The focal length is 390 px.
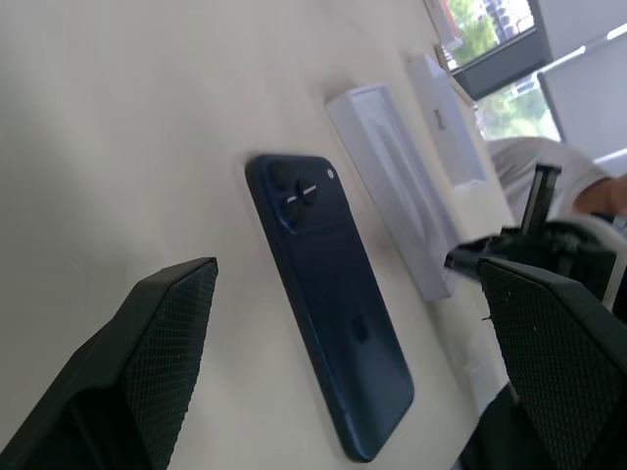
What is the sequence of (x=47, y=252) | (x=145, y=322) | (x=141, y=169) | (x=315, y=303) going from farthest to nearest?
(x=315, y=303), (x=141, y=169), (x=47, y=252), (x=145, y=322)

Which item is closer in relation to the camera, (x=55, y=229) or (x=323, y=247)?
(x=55, y=229)

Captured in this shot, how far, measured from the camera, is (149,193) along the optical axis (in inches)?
5.10

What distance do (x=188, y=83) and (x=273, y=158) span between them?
5.0cm

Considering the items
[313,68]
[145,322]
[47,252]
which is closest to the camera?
[145,322]

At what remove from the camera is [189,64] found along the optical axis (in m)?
0.163

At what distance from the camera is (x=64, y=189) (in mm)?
108

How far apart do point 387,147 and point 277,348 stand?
20.5 cm

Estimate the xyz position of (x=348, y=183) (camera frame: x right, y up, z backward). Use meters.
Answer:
(0.023, 0.037, -0.256)

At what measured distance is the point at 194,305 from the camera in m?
0.086

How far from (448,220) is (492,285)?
0.267 meters

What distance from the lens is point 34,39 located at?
11.3cm

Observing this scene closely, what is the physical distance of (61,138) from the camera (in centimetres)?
11.1

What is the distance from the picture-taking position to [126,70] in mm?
137

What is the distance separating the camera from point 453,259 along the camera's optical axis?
0.223m

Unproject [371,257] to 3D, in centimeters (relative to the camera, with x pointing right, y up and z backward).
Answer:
(3.8, -1.2, -24.9)

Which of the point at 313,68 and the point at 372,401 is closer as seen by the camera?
the point at 372,401

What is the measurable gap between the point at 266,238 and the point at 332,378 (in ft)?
0.229

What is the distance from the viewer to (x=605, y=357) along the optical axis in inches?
2.35

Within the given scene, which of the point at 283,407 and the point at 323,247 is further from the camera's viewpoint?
the point at 323,247

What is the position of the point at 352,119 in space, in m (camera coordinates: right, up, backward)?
(0.027, 0.083, -0.268)

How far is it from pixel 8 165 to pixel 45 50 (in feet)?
0.137
